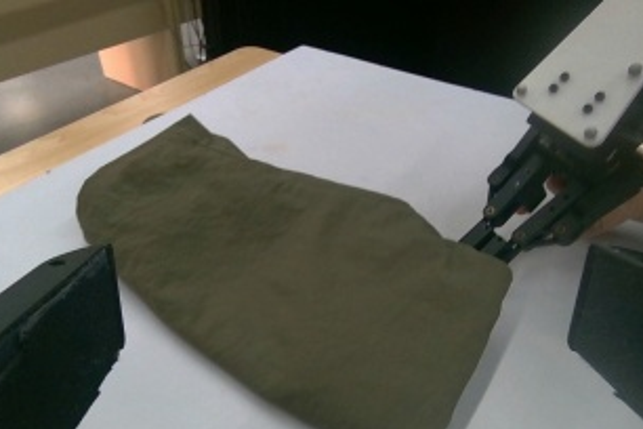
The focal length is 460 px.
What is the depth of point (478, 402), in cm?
24.8
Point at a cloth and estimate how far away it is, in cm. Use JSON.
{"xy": [288, 268], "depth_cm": 28.5}
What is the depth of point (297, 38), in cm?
125.4
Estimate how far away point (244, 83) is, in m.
0.548
